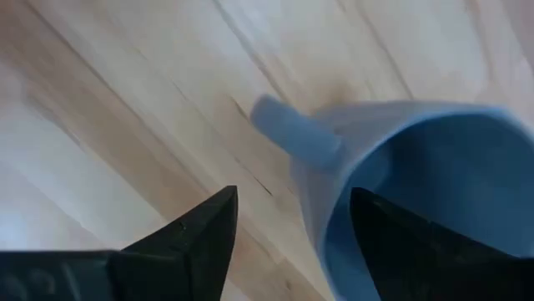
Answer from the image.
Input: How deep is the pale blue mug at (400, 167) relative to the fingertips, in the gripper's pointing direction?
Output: Around 0.064 m forward.
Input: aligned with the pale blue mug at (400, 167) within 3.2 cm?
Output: No.
